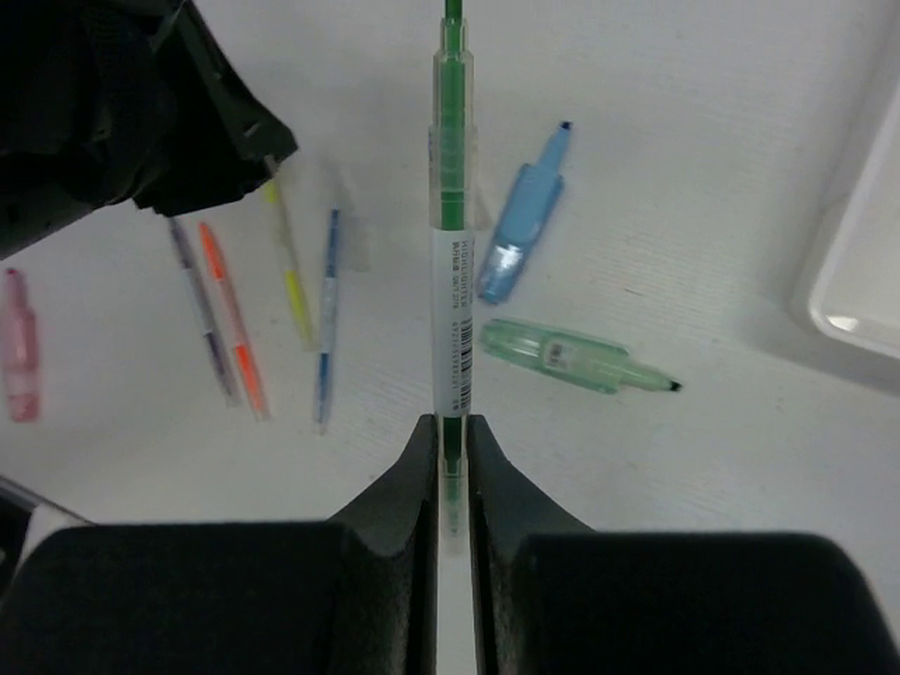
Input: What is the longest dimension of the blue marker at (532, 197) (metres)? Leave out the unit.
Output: 0.114
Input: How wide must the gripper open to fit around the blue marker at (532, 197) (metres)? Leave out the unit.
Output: 0.025
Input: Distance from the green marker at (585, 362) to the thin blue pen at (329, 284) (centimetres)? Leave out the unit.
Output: 16.9
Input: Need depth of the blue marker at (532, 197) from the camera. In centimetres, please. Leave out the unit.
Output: 31.6
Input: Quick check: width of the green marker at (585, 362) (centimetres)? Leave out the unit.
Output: 2.6
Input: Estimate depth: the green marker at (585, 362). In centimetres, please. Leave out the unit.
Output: 30.7
